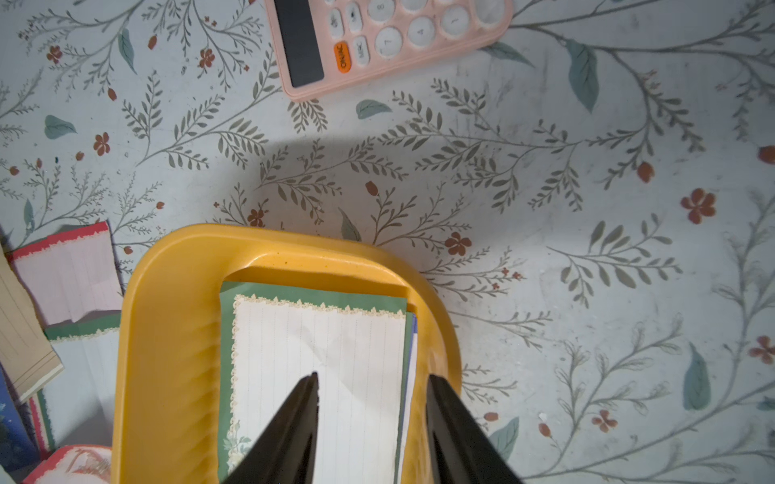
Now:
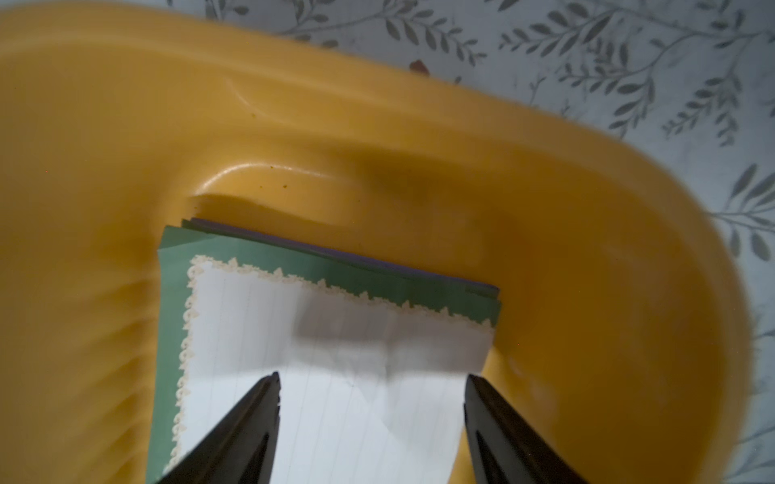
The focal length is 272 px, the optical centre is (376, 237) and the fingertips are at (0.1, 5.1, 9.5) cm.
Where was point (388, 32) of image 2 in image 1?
[352, 168]
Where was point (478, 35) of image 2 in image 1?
[402, 164]
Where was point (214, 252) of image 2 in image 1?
[244, 292]
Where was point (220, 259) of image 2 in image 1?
[247, 295]
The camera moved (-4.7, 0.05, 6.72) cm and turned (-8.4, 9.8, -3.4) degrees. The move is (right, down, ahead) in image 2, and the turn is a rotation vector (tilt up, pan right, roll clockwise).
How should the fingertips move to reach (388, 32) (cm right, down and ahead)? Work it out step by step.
Match in image 1: (352, 168)
Lens distortion: small
Without the rotation = (352, 168) rotated by (8.4, -9.8, 3.4) degrees = (307, 118)
Disparity in y = 118 - 32 = 86 px
Pixels from centre = 118 - 237 = -119 px
Depth = (focal length * move down - pixels from centre * move ahead) / disparity = (272 * 0.05 - (-119) * 6.72) / 86 = (13.6 - (-799.68)) / 86 = 813.28 / 86 = 9.5 cm
Right of the camera: about 0.4 cm
Down from the camera: about -6.7 cm
From the fingertips = (right, down, depth) - fingertips = (0.4, -6.7, 9.5) - (0.1, 5.1, 9.5) = (0.3, -11.8, 0.0) cm
Would the fingertips close on that exact spot? no
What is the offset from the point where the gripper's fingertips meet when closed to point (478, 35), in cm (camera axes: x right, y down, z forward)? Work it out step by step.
Match in image 1: (402, 164)
Lens distortion: small
Without the rotation = (402, 164) rotated by (8.4, -9.8, 3.4) degrees = (361, 120)
Disparity in x = 361 - 478 = -117 px
Pixels from centre = 361 - 376 = -15 px
Depth = (focal length * move right - pixels from centre * move ahead) / disparity = (272 * (-4.7) - (-15) * 6.72) / (-117) = (-1278.4 - (-100.8)) / (-117) = -1177.6 / (-117) = 10.1 cm
Right of the camera: about 3.8 cm
Down from the camera: about -7.0 cm
From the fingertips = (right, down, depth) - fingertips = (3.8, -7.0, 10.1) - (0.1, 5.1, 9.5) = (3.7, -12.1, 0.6) cm
Would the fingertips close on that exact spot? no
